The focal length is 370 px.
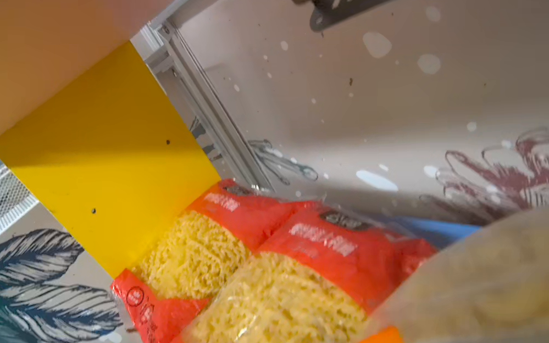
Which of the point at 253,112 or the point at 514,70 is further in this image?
the point at 253,112

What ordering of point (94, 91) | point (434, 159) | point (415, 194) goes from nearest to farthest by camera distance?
1. point (94, 91)
2. point (434, 159)
3. point (415, 194)

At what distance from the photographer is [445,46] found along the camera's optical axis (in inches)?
16.21

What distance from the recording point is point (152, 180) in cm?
45.4

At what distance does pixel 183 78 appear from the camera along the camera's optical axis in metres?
0.67

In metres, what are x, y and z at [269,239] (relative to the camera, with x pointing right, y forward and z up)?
(-0.008, 0.360, -0.063)

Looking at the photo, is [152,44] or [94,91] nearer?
[94,91]

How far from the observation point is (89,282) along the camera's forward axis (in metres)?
0.58

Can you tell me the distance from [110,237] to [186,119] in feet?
1.07

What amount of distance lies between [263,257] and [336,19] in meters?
0.19

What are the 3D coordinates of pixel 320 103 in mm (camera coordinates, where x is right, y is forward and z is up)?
(62, 560, 91)

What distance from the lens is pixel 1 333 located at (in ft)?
1.64

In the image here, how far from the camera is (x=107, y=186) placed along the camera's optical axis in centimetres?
41.5

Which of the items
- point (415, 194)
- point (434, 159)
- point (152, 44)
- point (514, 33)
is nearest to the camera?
point (514, 33)

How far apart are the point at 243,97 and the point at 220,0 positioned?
0.509ft

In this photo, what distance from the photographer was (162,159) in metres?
0.47

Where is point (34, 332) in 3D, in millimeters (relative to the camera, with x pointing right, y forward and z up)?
(-377, 527, -235)

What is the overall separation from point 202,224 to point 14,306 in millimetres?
345

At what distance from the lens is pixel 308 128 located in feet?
2.00

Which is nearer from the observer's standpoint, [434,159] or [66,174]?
[66,174]

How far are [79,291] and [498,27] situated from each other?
25.27 inches

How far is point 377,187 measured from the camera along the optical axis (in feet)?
1.95

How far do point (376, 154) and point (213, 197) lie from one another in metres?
0.24
